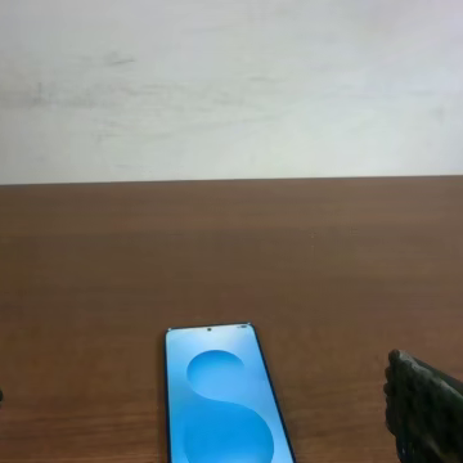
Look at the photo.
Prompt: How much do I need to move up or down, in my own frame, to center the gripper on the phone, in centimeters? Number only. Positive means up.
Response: -15.8

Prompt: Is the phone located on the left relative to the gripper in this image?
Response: no

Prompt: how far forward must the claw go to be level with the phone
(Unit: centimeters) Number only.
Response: 11.6

